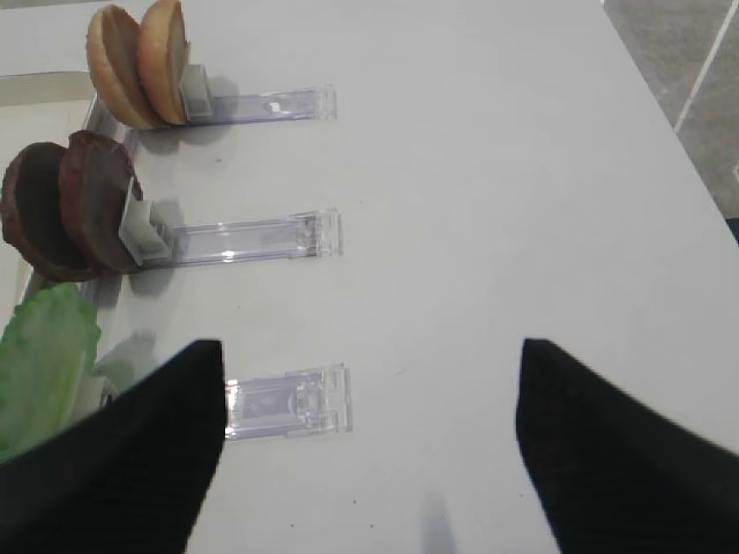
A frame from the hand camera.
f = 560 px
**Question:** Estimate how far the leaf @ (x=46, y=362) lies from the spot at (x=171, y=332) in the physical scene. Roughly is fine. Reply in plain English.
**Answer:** distance from the spot at (x=171, y=332) to the leaf @ (x=46, y=362) is roughly 9 centimetres

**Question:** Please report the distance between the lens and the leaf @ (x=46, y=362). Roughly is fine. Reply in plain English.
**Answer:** The picture puts the leaf @ (x=46, y=362) at a depth of 28 centimetres.

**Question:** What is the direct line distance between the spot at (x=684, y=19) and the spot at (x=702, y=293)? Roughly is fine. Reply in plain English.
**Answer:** A string stretched from the spot at (x=684, y=19) to the spot at (x=702, y=293) would measure 163 centimetres.

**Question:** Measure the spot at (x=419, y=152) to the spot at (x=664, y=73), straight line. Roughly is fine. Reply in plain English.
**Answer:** A straight line from the spot at (x=419, y=152) to the spot at (x=664, y=73) would be 139 centimetres long.

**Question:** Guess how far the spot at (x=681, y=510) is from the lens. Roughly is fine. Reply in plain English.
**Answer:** The camera is separated from the spot at (x=681, y=510) by 6 centimetres.

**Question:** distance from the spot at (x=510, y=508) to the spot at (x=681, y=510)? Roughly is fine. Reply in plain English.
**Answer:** distance from the spot at (x=510, y=508) to the spot at (x=681, y=510) is roughly 25 centimetres

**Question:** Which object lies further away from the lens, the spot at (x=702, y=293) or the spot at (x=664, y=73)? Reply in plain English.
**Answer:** Between the spot at (x=702, y=293) and the spot at (x=664, y=73), the greater distance from the camera belongs to the spot at (x=664, y=73).

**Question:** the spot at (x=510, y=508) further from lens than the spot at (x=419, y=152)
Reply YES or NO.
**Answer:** NO

